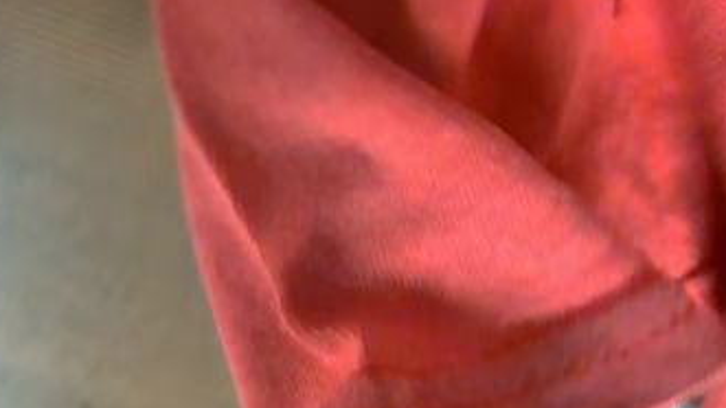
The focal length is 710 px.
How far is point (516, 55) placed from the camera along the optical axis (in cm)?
15.4

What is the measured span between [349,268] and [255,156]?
0.032 metres

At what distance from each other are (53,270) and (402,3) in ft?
0.372

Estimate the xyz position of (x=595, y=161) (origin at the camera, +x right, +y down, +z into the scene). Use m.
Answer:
(0.048, -0.009, 0.158)

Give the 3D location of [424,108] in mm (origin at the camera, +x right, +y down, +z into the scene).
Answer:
(12, -19, 150)

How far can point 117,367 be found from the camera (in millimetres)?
193

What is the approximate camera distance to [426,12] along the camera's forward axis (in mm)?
151

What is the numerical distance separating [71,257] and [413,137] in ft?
0.318

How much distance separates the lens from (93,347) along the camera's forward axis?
0.191m

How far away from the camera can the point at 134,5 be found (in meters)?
0.159

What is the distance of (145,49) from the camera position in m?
0.162

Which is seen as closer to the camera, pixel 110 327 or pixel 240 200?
pixel 240 200

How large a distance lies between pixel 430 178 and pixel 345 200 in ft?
0.061

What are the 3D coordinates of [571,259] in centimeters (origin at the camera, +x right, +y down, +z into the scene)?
(4.3, 1.2, 15.6)

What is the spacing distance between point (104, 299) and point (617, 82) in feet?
0.443

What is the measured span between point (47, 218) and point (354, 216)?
84 millimetres

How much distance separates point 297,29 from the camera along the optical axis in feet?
0.490

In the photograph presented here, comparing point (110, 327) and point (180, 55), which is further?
point (110, 327)

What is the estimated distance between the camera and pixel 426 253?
0.508 ft

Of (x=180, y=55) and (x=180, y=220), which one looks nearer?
(x=180, y=55)

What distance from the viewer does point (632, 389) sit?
0.528ft
